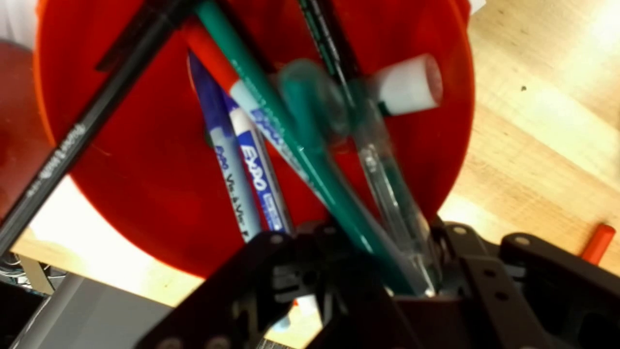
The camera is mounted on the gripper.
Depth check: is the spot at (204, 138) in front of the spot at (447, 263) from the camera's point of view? no
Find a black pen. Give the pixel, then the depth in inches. (92, 117), 4.2 inches
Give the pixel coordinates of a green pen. (339, 199)
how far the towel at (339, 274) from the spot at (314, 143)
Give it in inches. not in frame
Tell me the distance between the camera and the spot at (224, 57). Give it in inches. 4.6 inches
